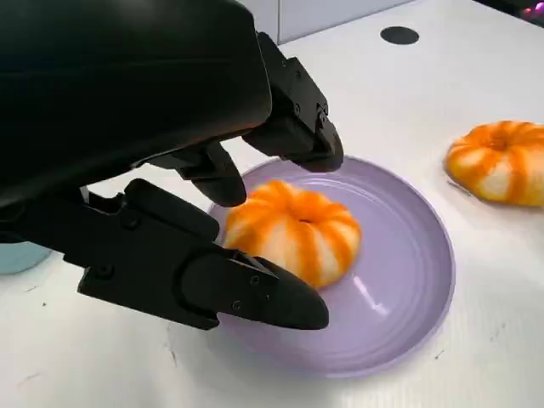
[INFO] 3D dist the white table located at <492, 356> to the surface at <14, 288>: 382 mm.
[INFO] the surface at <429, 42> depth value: 522 mm.
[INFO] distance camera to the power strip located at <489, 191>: No power strip in view.
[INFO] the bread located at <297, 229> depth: 246 mm.
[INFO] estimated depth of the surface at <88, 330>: 257 mm.
